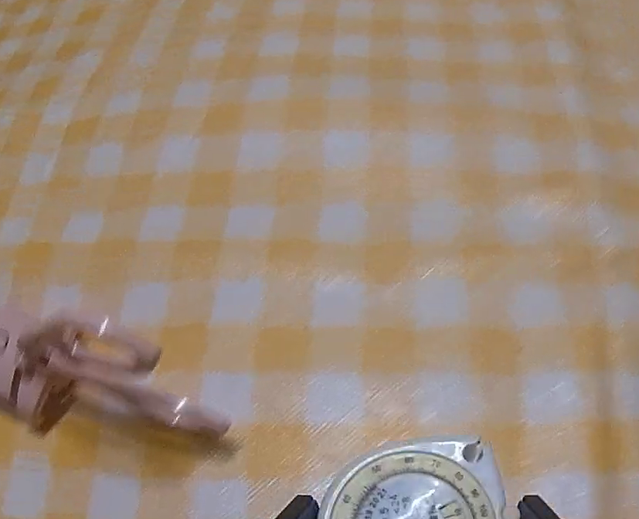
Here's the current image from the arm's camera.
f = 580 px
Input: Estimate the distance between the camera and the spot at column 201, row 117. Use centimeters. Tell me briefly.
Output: Depth: 30 centimetres.
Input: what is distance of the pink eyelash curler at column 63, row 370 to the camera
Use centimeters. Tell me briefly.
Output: I'd say 22 centimetres.
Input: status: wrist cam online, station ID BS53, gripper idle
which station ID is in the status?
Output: The station ID is BS53.
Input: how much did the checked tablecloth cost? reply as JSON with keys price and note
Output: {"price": null, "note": "can't tell the price from the photo"}
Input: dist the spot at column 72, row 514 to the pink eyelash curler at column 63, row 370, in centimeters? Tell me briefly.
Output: Somewhere around 6 centimetres.
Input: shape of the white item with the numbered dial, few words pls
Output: Round, with a small corner tab
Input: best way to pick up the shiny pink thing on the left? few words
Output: Grip gently, avoid bending its loops
